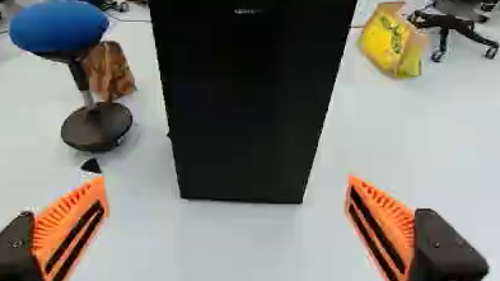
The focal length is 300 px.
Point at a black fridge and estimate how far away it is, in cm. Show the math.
Location: (251, 87)
Edges: (160, 72), (336, 72)
Apparent size = 336 - 160 = 176 px
Real size ≈ 43.9 cm
Distance from the camera = focal length × real size / apparent size = 300 × 43.9 / 176 = 74.8 cm
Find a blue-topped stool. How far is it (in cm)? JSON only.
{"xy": [60, 26], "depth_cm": 95.5}
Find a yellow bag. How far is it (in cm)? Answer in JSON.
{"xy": [393, 40], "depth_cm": 172.3}
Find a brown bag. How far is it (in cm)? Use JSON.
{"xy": [108, 70], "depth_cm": 149.0}
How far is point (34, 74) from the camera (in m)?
1.80
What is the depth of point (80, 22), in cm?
98.0
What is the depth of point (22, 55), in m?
1.98
